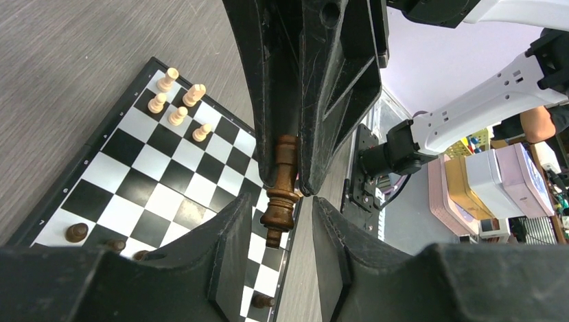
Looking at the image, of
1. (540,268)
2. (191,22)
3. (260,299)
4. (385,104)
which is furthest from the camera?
(385,104)

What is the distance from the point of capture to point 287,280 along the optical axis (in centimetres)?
41.7

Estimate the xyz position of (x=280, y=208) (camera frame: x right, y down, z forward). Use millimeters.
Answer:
(-2, 22, 137)

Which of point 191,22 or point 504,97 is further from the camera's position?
point 191,22

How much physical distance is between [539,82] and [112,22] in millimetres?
527

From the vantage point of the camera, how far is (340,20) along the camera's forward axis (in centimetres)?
12.3

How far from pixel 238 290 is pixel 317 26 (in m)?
0.111

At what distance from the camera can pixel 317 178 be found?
5.63 inches

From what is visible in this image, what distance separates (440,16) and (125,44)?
0.348 meters

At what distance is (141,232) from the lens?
0.297 meters

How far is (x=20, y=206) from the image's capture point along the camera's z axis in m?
0.255

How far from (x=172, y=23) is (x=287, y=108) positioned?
348mm

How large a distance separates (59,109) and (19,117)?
0.032 meters

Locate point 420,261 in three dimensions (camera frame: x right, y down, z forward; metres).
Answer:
(0.017, 0.013, 0.037)

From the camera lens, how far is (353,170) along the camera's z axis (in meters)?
0.595

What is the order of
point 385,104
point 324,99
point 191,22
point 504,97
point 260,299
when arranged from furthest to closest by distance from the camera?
point 385,104 → point 191,22 → point 504,97 → point 260,299 → point 324,99

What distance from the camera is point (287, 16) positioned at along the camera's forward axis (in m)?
0.155

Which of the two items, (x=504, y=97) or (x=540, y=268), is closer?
(x=540, y=268)

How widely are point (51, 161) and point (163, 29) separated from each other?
0.230 m

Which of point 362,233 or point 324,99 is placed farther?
point 324,99

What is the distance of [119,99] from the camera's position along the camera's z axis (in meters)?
0.326

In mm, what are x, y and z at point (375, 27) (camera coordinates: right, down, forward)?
(50, -73, 162)

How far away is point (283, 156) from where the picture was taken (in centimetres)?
14.5
